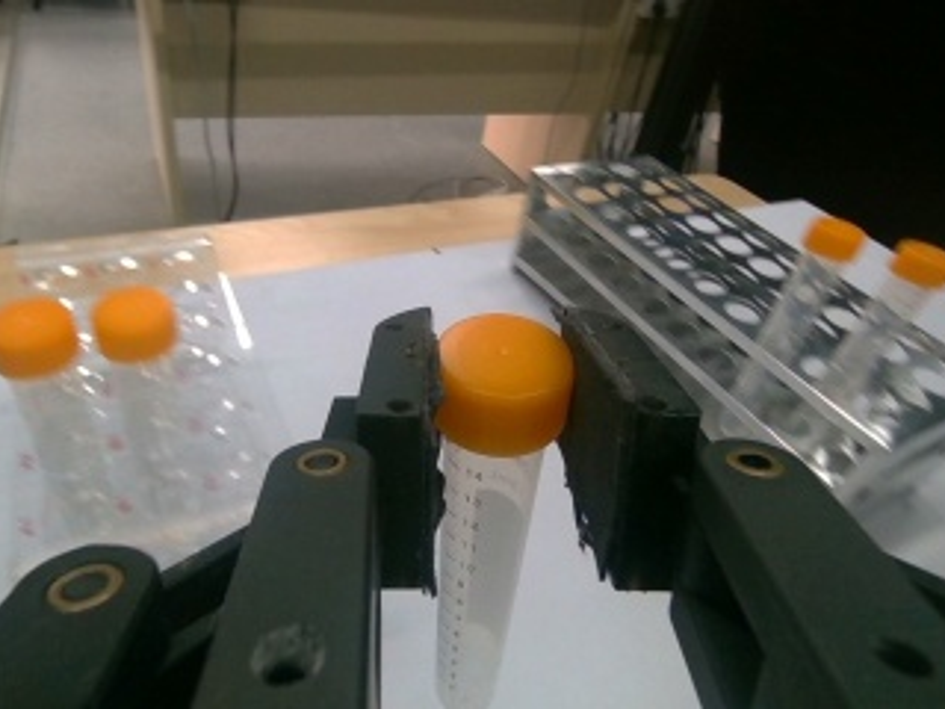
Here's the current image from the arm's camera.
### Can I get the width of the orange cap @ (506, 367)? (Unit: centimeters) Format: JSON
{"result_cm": 1.9}

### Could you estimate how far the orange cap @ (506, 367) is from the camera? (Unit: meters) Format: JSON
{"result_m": 0.095}

